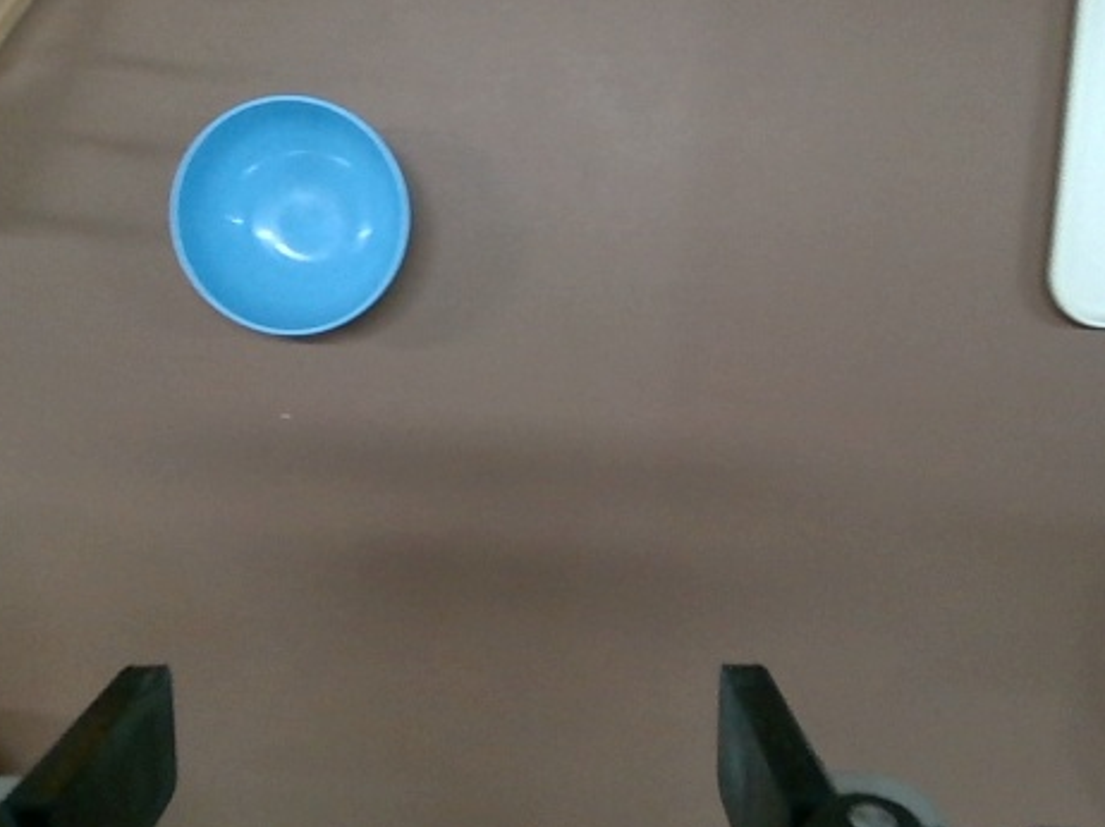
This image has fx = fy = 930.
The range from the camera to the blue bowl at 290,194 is 0.56 m.
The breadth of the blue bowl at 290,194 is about 0.14 m.
